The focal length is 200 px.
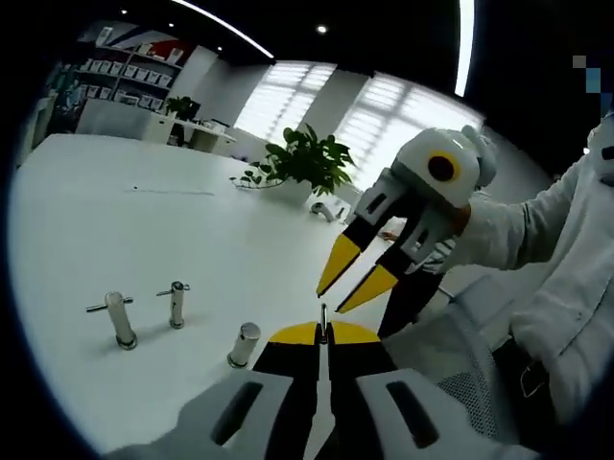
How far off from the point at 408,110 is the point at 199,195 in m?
2.69

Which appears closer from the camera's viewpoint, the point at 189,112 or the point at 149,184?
the point at 149,184

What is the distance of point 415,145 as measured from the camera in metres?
0.14

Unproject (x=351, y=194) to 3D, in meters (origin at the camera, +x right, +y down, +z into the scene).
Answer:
(0.394, -0.506, 2.517)

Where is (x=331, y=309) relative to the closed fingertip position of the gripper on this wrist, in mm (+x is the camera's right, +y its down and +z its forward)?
(17, 83, 248)

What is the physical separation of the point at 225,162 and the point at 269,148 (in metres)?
0.39

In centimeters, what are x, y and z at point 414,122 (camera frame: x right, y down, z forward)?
(120.9, -143.4, 211.0)

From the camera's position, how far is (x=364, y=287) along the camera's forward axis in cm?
14.2

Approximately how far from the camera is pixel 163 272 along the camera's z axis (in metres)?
0.22

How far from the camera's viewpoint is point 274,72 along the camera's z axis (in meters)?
3.15

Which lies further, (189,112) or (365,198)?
(189,112)

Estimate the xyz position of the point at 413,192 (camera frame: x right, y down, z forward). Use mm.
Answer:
(86, -39, 173)

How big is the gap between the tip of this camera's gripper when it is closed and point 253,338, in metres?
0.08

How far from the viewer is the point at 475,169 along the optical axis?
114 mm

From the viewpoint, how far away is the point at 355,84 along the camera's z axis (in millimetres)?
2380

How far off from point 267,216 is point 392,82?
2.88m

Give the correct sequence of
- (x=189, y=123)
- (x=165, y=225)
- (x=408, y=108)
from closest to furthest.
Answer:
(x=165, y=225), (x=408, y=108), (x=189, y=123)

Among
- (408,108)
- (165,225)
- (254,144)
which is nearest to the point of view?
(165,225)

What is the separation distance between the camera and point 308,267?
1.528ft

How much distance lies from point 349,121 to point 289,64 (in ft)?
7.12

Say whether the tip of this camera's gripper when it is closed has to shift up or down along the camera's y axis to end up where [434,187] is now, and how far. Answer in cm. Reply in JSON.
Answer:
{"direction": "up", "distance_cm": 9.7}

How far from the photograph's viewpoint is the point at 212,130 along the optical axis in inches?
106.50

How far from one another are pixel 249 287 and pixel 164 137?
2796mm

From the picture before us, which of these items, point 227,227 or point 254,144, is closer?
point 227,227

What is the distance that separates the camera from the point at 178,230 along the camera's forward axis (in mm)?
319

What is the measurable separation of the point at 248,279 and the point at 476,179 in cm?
33.6

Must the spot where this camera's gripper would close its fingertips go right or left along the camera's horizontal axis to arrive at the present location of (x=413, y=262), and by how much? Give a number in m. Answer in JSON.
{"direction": "right", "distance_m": 0.071}
